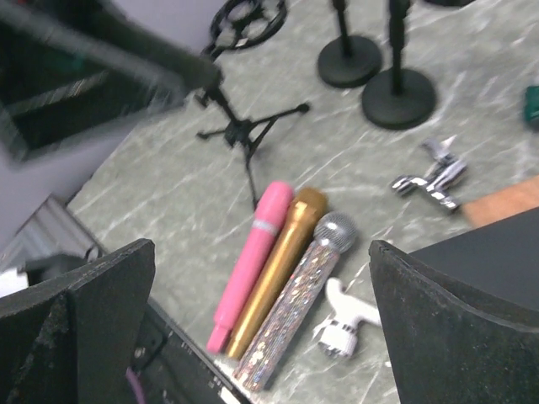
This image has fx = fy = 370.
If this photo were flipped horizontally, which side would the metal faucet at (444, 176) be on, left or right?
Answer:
left
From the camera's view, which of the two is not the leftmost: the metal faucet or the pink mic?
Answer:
the metal faucet
